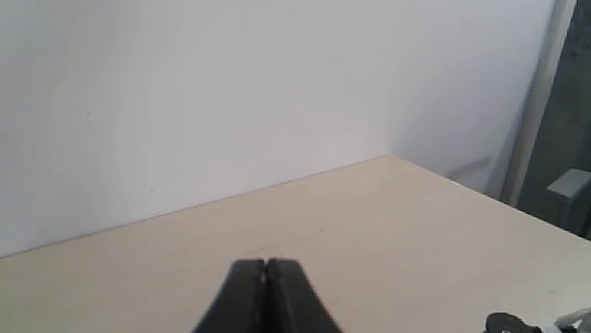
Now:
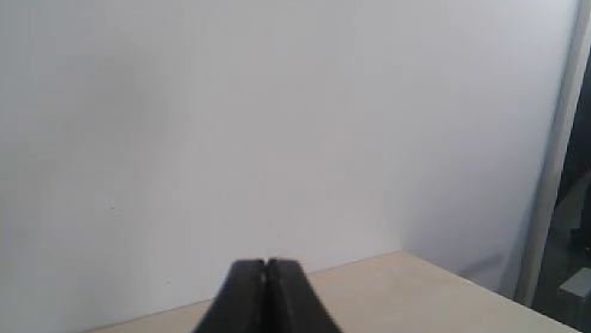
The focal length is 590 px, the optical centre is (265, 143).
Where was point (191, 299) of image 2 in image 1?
[174, 207]
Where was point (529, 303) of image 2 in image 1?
[514, 200]
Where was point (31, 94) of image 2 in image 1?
out of view
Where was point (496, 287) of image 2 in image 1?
[483, 187]
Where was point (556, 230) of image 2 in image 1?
[546, 131]
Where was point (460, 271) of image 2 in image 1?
[449, 172]
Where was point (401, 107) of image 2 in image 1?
[395, 4]
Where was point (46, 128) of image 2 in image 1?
[7, 26]
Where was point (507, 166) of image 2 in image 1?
[501, 67]
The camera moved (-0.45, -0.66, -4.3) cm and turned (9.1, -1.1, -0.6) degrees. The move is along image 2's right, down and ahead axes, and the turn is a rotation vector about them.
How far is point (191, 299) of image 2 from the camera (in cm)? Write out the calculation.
Same point in image 1: (174, 207)
Lens distortion: small
With the camera's turn undone = (174, 207) rotated by (-9.1, 1.1, 0.6) degrees = (182, 303)
Shift in x = 182 - 191 = -9 px, too small to triangulate
Estimated depth: about 87.0 cm
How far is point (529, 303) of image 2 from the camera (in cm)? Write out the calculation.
Same point in image 1: (514, 200)
Lens distortion: small
With the camera's turn undone = (514, 200) rotated by (-9.1, 1.1, 0.6) degrees = (534, 301)
Shift in x = 534 - 529 = 5 px, too small to triangulate
Estimated depth: about 156.9 cm
